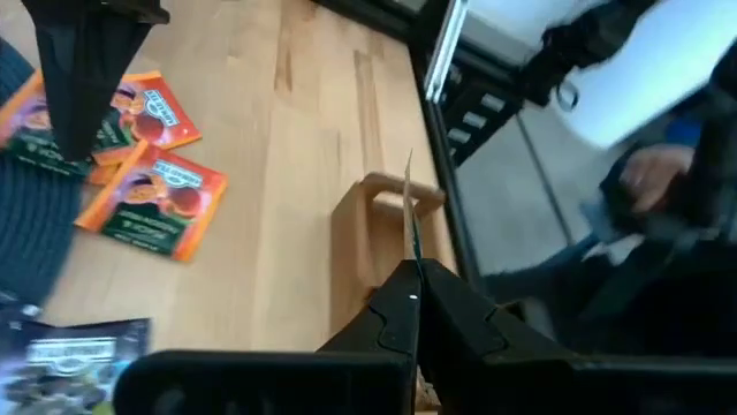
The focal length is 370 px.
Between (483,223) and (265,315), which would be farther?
(483,223)

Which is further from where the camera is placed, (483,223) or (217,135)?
(483,223)

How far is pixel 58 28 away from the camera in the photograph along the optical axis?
0.469ft

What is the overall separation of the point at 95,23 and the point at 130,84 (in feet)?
0.443

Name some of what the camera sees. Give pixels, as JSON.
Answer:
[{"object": "thin tea sachet", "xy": [410, 219]}]

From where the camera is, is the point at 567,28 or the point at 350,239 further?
the point at 567,28

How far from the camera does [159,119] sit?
0.277 m

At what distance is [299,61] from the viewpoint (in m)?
0.405

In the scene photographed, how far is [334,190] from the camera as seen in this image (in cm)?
33.5

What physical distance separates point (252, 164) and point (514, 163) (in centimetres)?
212.7

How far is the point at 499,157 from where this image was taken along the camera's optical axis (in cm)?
215.2

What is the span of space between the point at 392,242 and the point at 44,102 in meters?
0.265

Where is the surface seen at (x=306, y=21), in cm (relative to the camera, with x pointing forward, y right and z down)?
(45.3, -7.9, -23.2)

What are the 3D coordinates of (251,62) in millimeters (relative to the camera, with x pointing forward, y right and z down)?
(366, -119, -146)

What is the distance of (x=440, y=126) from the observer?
474 millimetres

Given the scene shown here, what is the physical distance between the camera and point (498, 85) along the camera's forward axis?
614 mm

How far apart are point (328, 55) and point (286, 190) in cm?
21.1

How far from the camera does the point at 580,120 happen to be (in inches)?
112.95
